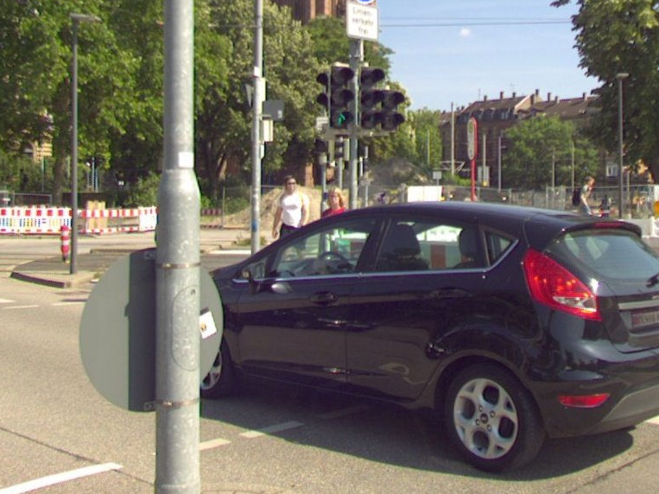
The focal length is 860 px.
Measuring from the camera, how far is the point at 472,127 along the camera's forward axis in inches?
951

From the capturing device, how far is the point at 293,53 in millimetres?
57362

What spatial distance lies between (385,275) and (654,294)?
5.91 ft

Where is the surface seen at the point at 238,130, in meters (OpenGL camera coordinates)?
(-5.78, 7.25, -54.63)

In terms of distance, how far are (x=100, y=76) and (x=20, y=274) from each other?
28.3 meters

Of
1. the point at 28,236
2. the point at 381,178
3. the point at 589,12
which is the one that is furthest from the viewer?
the point at 381,178

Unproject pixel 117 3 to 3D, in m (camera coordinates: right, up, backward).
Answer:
(-11.88, 13.28, -47.62)

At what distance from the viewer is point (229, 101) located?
188 feet

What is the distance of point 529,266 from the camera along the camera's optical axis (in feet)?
18.3

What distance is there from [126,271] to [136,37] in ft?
124

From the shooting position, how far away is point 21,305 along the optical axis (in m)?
12.3

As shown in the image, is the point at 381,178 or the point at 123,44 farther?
the point at 381,178

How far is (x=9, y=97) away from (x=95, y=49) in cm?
510

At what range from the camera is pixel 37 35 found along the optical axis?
42768 mm

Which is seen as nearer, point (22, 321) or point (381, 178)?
point (22, 321)

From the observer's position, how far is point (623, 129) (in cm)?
5517

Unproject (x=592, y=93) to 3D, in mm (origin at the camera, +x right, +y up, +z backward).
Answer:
(15985, 9069, -51702)

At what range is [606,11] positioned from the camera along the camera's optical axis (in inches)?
1710

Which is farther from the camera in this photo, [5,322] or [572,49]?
[572,49]

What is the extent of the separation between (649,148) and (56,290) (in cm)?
3856

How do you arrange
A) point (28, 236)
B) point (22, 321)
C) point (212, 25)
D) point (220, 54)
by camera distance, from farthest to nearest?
point (212, 25), point (220, 54), point (28, 236), point (22, 321)

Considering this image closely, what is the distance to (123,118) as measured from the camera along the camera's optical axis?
152 feet

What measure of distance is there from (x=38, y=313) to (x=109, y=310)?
91cm
